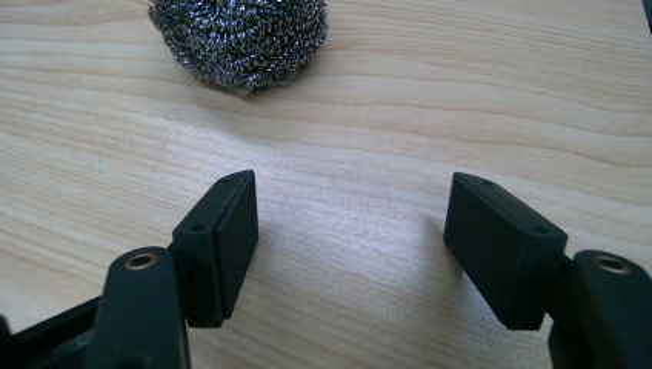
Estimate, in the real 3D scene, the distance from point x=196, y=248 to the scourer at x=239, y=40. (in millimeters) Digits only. 77
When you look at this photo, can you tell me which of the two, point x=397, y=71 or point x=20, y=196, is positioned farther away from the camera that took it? point x=397, y=71
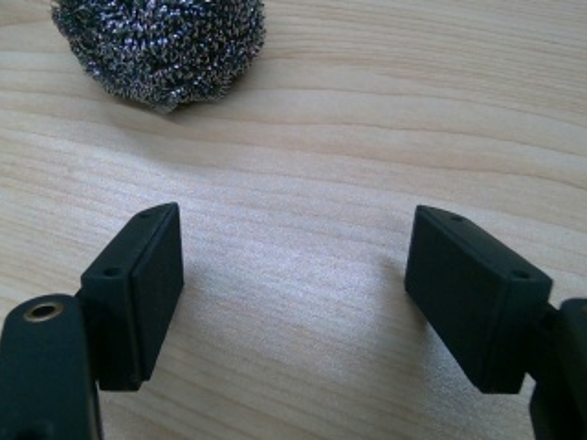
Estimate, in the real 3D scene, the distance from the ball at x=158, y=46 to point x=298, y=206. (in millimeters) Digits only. 61
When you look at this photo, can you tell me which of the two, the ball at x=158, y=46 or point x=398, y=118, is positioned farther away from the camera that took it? point x=398, y=118
